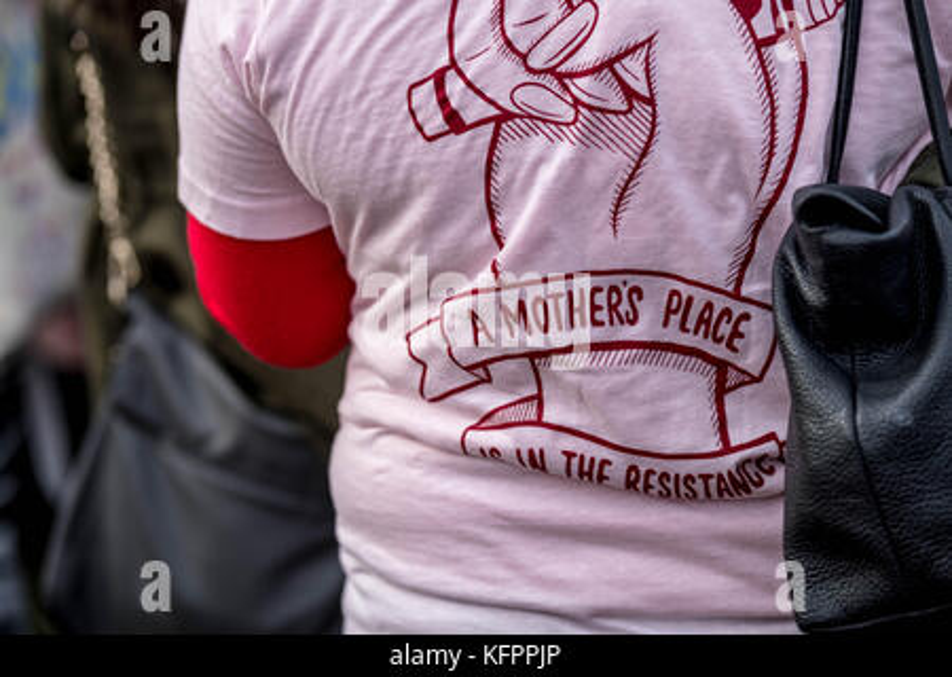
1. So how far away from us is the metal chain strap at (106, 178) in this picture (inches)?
74.3 in
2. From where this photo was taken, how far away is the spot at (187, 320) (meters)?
1.835 m
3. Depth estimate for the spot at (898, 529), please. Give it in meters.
1.140 m
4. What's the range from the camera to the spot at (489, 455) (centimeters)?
128.3 cm
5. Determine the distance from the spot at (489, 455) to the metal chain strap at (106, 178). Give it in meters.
0.723 m
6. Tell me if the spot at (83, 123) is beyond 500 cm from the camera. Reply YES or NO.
NO
